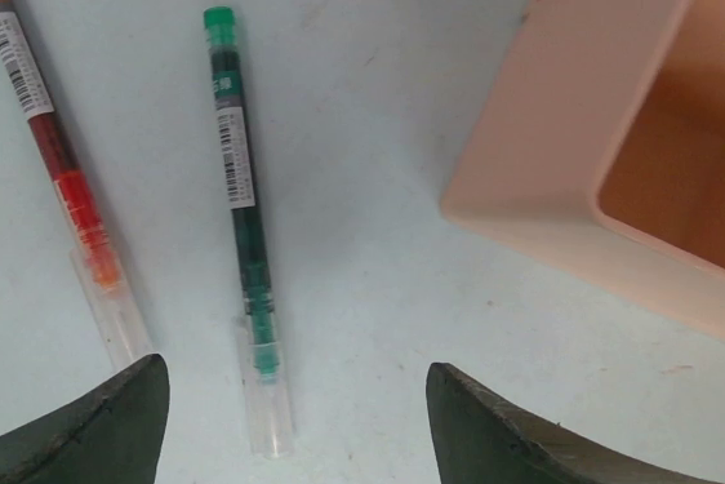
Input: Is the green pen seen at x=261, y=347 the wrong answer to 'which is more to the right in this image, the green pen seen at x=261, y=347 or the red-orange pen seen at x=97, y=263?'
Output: no
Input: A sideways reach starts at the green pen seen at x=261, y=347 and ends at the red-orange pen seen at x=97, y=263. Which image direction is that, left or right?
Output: left
